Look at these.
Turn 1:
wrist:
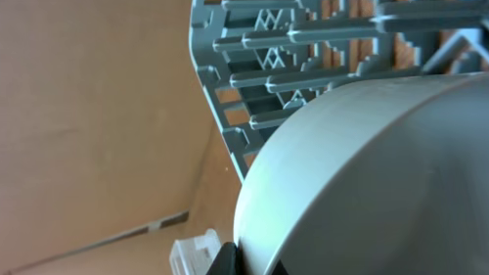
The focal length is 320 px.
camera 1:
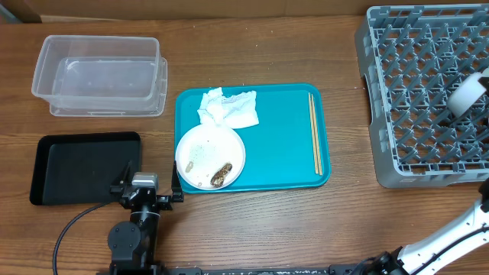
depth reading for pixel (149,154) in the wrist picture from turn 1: 71.1 cm.
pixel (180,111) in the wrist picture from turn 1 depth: 62.0 cm.
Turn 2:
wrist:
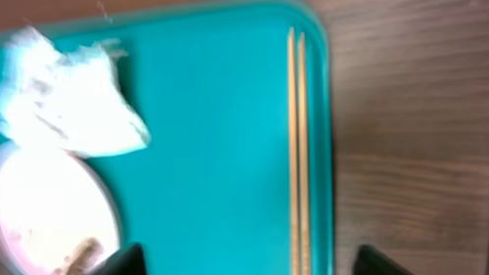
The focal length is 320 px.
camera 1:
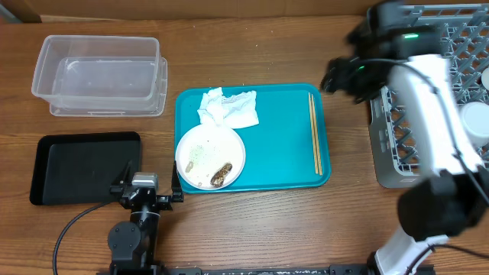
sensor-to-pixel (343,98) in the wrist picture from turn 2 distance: 25.9 cm.
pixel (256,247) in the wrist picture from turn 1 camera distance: 7.7 cm.
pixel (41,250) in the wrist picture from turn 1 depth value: 93.1 cm.
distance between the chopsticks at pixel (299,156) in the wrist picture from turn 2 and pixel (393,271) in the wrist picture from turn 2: 20.5 cm.
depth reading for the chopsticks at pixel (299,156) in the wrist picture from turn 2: 27.7 cm.
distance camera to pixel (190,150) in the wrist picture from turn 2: 30.8 cm.
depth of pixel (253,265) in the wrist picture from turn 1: 7.5 cm.
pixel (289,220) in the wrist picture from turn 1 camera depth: 7.0 cm.
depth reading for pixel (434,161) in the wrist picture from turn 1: 13.2 cm.
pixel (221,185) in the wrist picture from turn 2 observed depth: 30.5 cm.
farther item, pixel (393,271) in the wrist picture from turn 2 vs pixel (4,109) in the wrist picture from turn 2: Pixel (4,109) in the wrist picture from turn 2.
